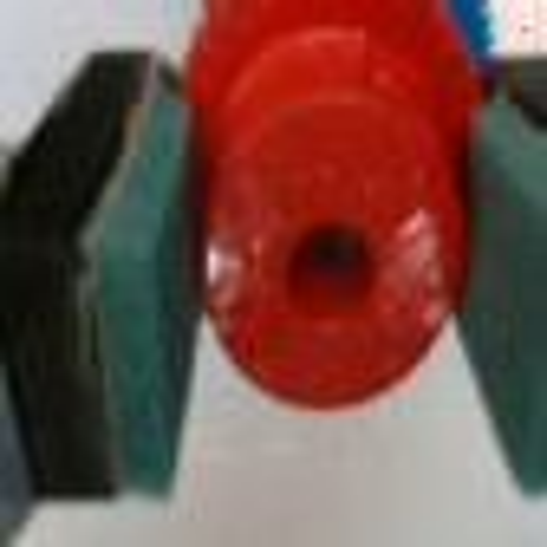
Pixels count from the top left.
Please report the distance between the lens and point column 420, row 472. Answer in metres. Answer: approx. 0.341 metres
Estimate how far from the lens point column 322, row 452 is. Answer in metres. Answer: approx. 0.337 metres
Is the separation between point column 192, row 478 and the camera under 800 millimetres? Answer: yes
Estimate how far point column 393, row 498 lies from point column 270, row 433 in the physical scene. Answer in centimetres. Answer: approx. 11.5 centimetres
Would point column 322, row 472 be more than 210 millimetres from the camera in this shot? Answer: yes
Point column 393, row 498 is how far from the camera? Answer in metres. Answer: approx. 0.350 metres
